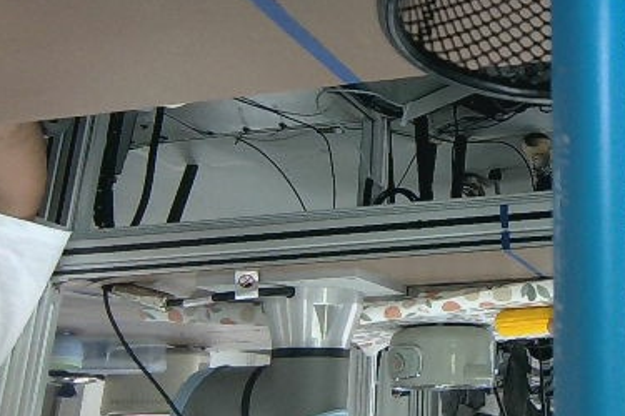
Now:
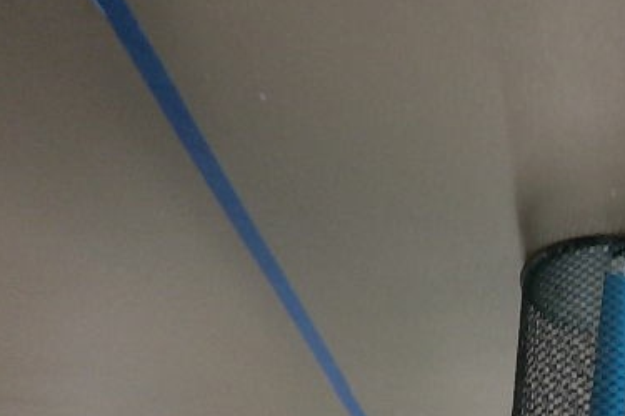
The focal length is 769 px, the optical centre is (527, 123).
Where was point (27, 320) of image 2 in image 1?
out of view
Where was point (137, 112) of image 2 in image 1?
out of view
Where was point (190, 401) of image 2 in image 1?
[120, 66]
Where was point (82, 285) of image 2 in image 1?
out of view
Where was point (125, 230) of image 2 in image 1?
out of view
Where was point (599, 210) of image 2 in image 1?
out of view
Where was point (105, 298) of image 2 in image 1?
out of view
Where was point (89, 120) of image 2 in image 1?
out of view
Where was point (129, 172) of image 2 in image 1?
out of view
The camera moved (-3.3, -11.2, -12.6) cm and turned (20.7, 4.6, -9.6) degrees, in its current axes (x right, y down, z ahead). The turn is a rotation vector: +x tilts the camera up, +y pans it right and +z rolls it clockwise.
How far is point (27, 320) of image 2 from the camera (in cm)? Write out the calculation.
Same point in image 1: out of view, so can't triangulate
Depth: about 43.6 cm
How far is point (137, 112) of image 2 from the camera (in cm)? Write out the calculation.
Same point in image 1: out of view, so can't triangulate
Depth: about 28.5 cm
